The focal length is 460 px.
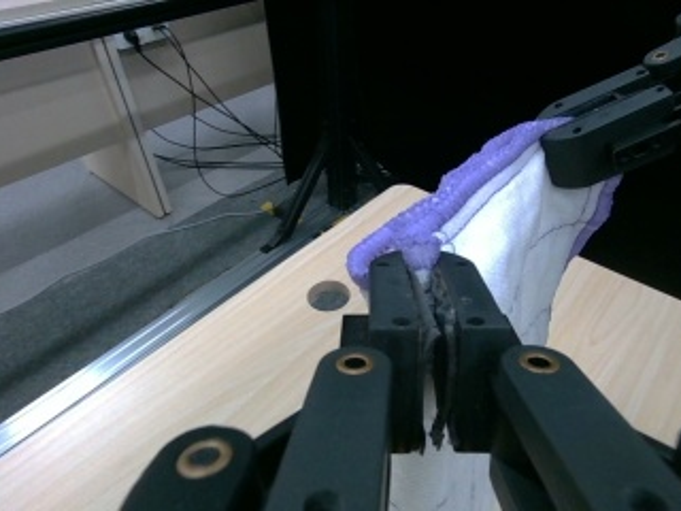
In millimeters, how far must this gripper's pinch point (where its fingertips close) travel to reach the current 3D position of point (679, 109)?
100

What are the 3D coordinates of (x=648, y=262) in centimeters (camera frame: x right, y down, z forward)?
(73.7, 1.8, 104.1)

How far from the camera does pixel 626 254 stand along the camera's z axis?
1.067 meters

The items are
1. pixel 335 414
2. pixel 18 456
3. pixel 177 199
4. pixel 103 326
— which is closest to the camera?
pixel 335 414

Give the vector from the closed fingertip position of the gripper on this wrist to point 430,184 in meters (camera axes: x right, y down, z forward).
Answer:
(0.269, -0.233, 1.334)

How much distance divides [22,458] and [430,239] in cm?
45.2

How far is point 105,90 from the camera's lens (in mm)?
1415

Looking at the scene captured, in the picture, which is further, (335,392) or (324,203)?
(324,203)

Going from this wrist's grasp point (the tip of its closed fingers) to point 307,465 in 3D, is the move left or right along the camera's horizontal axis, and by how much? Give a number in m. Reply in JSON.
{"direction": "left", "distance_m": 0.023}

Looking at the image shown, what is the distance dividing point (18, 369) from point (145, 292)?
14.06 inches

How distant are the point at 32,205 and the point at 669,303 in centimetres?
203.6

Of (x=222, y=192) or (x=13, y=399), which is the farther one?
(x=222, y=192)

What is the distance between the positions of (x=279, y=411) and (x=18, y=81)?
4.158 feet

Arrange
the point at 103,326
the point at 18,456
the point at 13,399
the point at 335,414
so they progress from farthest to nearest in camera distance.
the point at 103,326
the point at 13,399
the point at 18,456
the point at 335,414

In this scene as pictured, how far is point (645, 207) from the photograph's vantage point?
0.979 metres

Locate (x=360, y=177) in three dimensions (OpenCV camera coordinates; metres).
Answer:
(0.076, -0.277, 1.650)

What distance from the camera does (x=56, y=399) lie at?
3.851ft

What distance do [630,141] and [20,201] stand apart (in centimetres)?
215.9

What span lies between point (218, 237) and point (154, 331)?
421 mm

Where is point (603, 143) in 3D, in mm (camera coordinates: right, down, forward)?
(83, -35, 138)

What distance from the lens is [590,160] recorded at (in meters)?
0.142

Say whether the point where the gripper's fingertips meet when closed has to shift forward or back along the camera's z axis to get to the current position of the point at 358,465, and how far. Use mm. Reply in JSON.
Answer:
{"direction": "back", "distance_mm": 61}

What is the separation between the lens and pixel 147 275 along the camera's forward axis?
1.502 m

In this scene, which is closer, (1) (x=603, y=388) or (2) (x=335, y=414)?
(2) (x=335, y=414)

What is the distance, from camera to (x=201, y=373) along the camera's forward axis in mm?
464

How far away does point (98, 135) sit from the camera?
146.1cm

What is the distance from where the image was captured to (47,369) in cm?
125.3
